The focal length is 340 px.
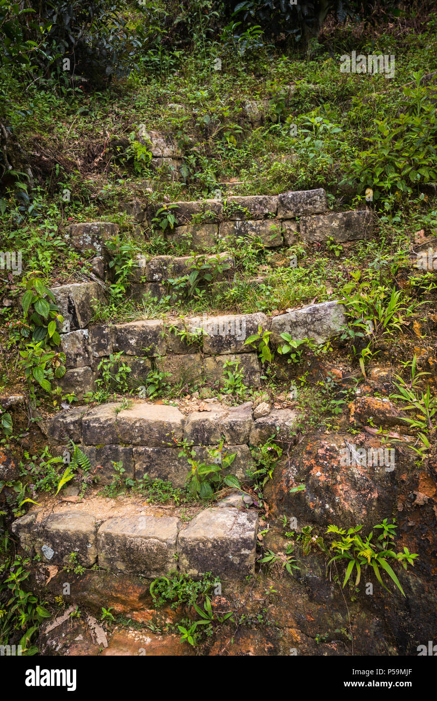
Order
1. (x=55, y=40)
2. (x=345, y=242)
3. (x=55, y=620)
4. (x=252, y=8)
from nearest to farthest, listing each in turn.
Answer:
1. (x=55, y=620)
2. (x=345, y=242)
3. (x=55, y=40)
4. (x=252, y=8)

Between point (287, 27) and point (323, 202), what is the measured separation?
17.1ft

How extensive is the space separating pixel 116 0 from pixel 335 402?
7.81m

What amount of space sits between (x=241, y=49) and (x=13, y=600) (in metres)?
9.03

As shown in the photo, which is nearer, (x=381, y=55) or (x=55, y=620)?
(x=55, y=620)

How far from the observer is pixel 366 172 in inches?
162

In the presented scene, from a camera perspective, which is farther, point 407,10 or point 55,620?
point 407,10

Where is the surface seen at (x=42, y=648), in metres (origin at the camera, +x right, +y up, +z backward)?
(-1.47, -2.50, -2.88)

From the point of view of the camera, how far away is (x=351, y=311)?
3359mm

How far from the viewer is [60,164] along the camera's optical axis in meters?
4.64

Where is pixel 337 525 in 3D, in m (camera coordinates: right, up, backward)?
(0.93, -1.38, -2.70)

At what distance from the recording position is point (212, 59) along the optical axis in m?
6.71

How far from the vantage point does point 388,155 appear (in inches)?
156

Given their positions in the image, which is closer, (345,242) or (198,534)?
(198,534)

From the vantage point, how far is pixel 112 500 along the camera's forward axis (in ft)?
10.9

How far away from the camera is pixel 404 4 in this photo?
25.1 ft

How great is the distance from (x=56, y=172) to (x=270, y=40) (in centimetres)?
577

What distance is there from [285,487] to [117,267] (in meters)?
3.14

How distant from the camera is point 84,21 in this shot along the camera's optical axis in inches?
236

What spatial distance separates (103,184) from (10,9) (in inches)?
90.0

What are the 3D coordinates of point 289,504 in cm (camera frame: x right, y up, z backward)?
(61, -132, -293)

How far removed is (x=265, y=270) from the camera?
423cm

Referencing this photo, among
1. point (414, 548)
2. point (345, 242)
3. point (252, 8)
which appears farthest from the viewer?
point (252, 8)
